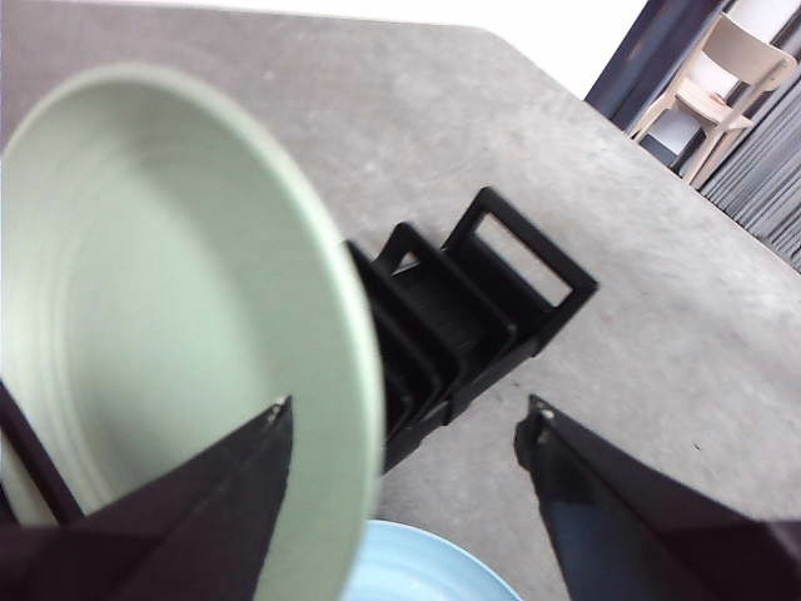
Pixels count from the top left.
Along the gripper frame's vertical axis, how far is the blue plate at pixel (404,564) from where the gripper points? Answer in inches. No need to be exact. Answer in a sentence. The TCP, moving up or down in the tool frame to center on the blue plate at pixel (404,564), needs to go 6 in down.
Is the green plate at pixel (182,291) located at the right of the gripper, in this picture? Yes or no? No
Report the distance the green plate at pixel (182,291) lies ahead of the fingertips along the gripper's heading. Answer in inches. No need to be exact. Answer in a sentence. Ignoring sideways offset, the green plate at pixel (182,291) is ahead of the fingertips along the gripper's pointing direction by 3 in.
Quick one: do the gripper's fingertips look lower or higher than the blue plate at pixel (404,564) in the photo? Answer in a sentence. The gripper's fingertips are higher in the photo.
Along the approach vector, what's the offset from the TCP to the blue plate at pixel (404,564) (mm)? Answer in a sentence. In the pointing direction, the distance still to close between the jaws and the blue plate at pixel (404,564) is 113 mm.
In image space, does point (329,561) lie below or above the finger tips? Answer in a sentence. In the picture, point (329,561) is below the finger tips.
